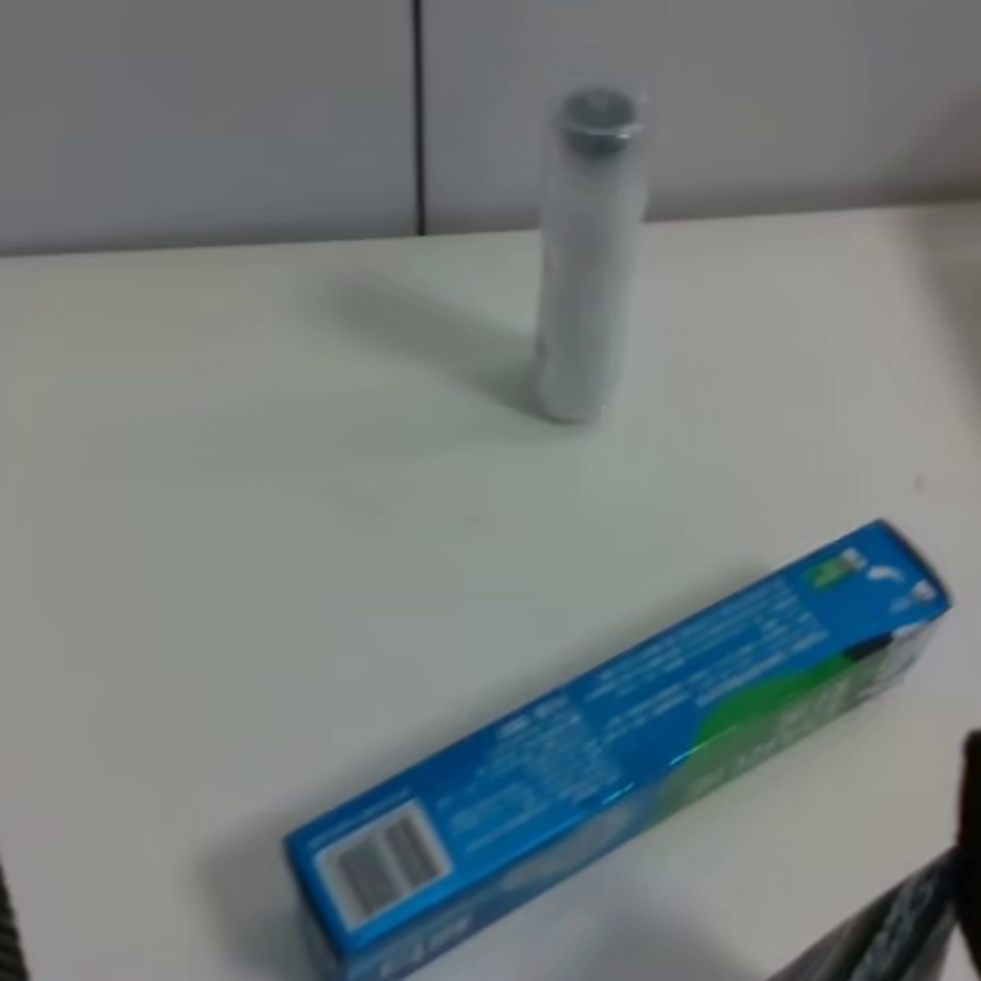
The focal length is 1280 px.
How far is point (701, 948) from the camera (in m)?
0.427
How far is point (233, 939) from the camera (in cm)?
42.1
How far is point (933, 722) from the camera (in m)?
0.481
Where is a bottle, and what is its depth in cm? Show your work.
Pixel: (595, 195)
Endpoints: (542, 250), (636, 259)
Size in the image = sqrt((636 - 542)**2 + (259 - 250)**2) = 94 px
True size ~ 3.7 cm
Distance = focal length * true size / size in the image = 1280 * 3.7 / 94 = 50.4 cm
